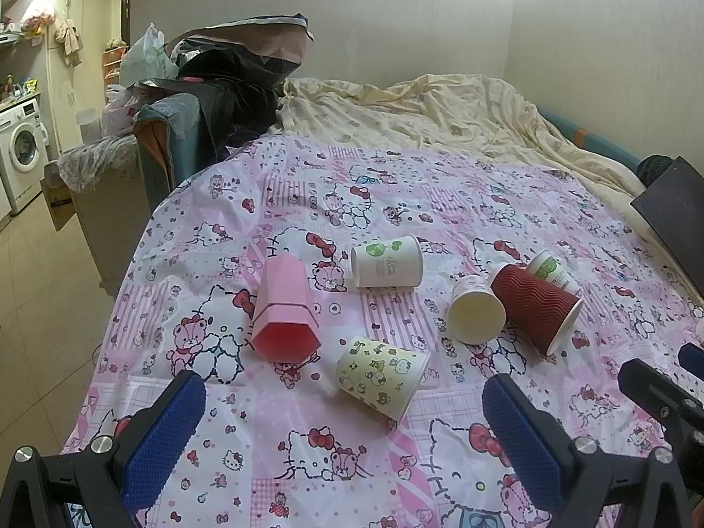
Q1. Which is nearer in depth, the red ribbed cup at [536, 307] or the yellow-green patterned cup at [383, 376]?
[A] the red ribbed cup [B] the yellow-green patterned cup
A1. [B] the yellow-green patterned cup

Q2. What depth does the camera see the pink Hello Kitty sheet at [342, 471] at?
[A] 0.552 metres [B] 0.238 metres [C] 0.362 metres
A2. [B] 0.238 metres

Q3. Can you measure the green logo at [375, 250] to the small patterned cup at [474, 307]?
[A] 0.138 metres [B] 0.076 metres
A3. [A] 0.138 metres

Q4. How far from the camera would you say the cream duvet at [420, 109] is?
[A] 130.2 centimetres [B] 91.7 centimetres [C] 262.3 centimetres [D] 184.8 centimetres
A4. [A] 130.2 centimetres

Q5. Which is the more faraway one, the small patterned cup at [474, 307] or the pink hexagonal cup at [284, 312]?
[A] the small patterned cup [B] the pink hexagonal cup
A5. [A] the small patterned cup

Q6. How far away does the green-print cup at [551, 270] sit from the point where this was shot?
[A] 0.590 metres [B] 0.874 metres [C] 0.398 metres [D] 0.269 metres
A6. [C] 0.398 metres

